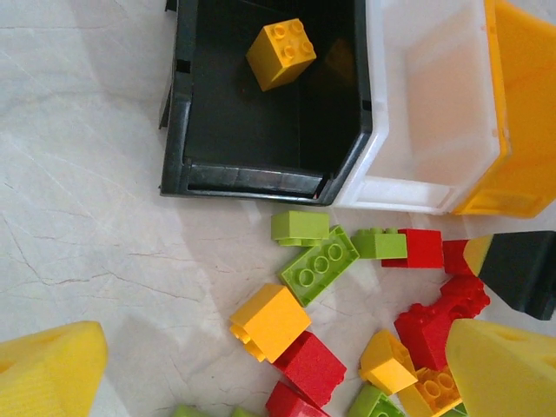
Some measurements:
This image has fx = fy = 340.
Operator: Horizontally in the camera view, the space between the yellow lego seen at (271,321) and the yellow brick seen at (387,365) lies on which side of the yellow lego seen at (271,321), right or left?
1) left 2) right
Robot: 2
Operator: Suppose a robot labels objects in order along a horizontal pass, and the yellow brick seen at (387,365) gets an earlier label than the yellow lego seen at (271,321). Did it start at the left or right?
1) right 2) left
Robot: 1
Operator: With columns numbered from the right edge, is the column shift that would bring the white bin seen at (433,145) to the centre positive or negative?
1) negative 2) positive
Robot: 2
